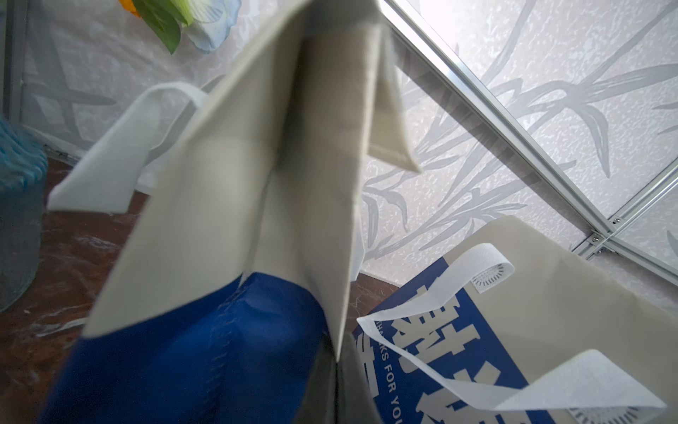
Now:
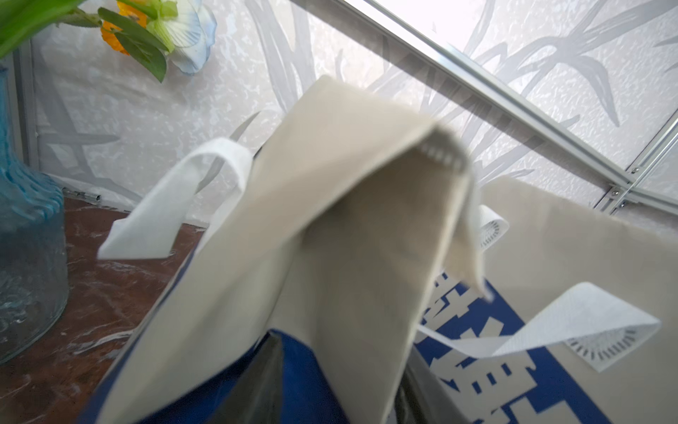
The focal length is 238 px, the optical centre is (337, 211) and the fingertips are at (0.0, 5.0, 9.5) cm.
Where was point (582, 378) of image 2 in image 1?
out of view
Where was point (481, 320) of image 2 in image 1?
[477, 363]
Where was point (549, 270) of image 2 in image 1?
[552, 324]
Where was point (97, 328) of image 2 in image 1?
[66, 310]
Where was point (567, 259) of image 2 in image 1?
[571, 317]
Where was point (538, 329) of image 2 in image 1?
[543, 391]
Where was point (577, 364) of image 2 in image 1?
out of view
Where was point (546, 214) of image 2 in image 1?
[553, 265]
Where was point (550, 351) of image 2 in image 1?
[550, 414]
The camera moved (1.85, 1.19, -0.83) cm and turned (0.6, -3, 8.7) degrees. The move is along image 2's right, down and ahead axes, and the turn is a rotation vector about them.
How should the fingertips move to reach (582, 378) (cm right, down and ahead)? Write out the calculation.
In image 1: out of view, so can't triangulate
Estimated depth: about 11.3 cm
Right of the camera: about 11.7 cm
Down from the camera: about 7.5 cm
Offset = (right, down, depth) - fingertips = (11.7, 7.5, 11.3) - (0.0, 5.0, 9.5) = (11.7, 2.5, 1.8) cm
Between the fingers? no
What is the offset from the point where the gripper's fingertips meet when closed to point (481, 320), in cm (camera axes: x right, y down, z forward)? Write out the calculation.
In image 1: (477, 363)
Lens distortion: small
With the camera's turn undone = (477, 363) rotated by (-0.6, 3, -8.7) degrees = (518, 347)
Shift in x = 518 - 481 = 37 px
Pixels from centre = 518 - 337 = 181 px
Depth = (focal length * move right - pixels from centre * move ahead) / shift = (238 * 1.85 - 181 * (-0.83)) / 37 = (440.3 - (-150.23)) / 37 = 590.53 / 37 = 16.0 cm
Right of the camera: about 9.8 cm
Down from the camera: about 6.9 cm
Offset = (right, down, depth) - fingertips = (9.8, 6.9, 16.0) - (0.0, 5.0, 9.5) = (9.8, 1.9, 6.5) cm
Between the fingers? no
